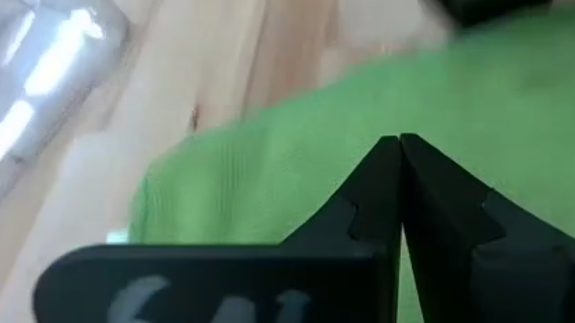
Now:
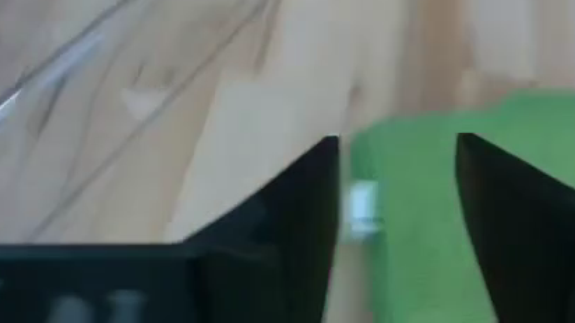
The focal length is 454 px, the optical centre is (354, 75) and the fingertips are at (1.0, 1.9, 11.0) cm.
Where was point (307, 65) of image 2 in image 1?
[154, 99]
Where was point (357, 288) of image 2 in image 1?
out of view
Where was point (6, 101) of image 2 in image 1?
out of view
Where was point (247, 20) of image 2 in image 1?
[108, 68]
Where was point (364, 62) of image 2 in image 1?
[211, 76]
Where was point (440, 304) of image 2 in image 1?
out of view
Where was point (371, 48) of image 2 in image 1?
[222, 57]
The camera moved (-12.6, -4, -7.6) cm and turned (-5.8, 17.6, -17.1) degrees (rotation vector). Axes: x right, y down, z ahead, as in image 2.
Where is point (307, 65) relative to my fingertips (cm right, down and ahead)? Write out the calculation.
Match in image 1: (154, 99)
Lens distortion: small
Corrected for the turn = (154, 99) rotated by (5.8, -17.6, 17.1) degrees = (-36, -44)
Parallax in x = -36 - 307 = -343 px
Pixels from centre = -36 - 354 = -390 px
Depth = (focal length × move right - pixels from centre × move ahead) / parallax = (454 × (-12.6) - (-390) × (-7.6)) / (-343) = (-5720.4 - 2964) / (-343) = -8684.4 / (-343) = 25.3 cm
Right of the camera = (x - centre x) × depth / focal length = (307 - 354) × 25.3 / 454 = -2.6 cm
Down from the camera = (y - centre y) × depth / focal length = (65 - 75) × 25.3 / 454 = -0.6 cm
Offset = (right, down, depth) - fingertips = (-2.6, -0.6, 25.3) - (1.0, 1.9, 11.0) = (-3.6, -2.5, 14.3) cm
Would the fingertips close on that exact spot? no
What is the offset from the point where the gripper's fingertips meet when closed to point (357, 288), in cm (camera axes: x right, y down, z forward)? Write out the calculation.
Match in image 1: out of view, so can't triangulate
Depth ≈ 19.5 cm
Right of the camera = (x - centre x) × depth / focal length = (357 - 354) × 19.5 / 454 = 0.1 cm
Down from the camera = (y - centre y) × depth / focal length = (288 - 75) × 19.5 / 454 = 9.1 cm
Offset = (right, down, depth) - fingertips = (0.1, 9.1, 19.5) - (1.0, 1.9, 11.0) = (-0.9, 7.2, 8.5) cm
Would the fingertips close on that exact spot? no
